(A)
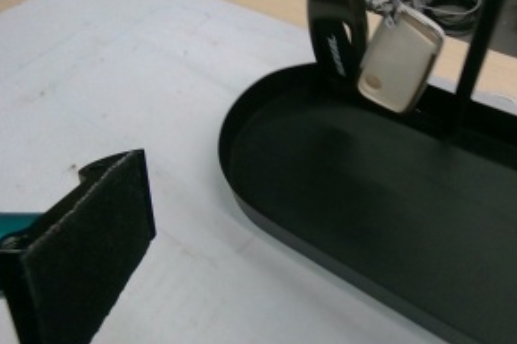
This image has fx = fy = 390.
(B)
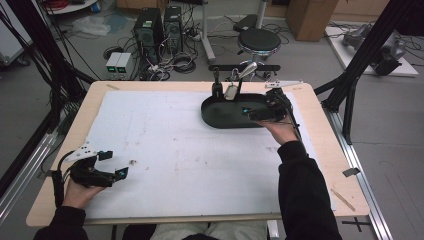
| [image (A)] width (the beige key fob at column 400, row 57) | 4.1 centimeters |
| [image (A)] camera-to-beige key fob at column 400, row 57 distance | 22.0 centimeters |
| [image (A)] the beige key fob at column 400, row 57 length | 6.0 centimeters |
